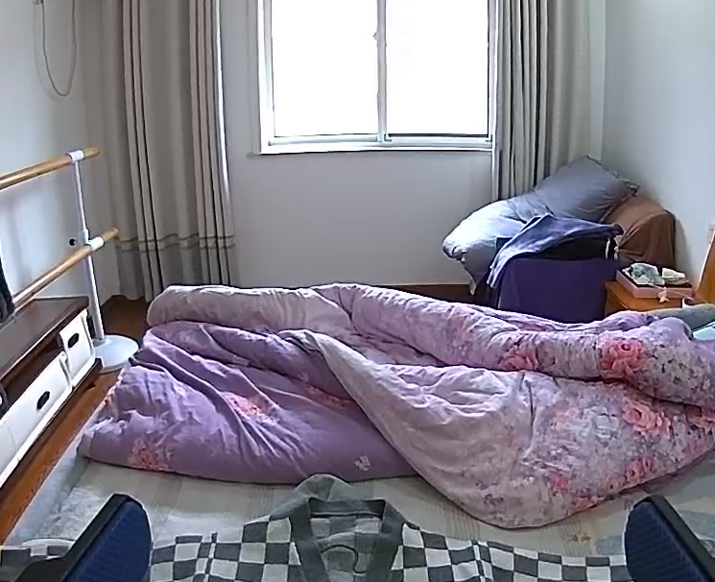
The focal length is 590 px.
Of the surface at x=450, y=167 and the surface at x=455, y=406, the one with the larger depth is the surface at x=450, y=167.
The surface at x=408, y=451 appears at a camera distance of 1.22 m.
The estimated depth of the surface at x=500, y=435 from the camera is 1.19 m.
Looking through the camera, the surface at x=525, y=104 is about 3.23 m away.
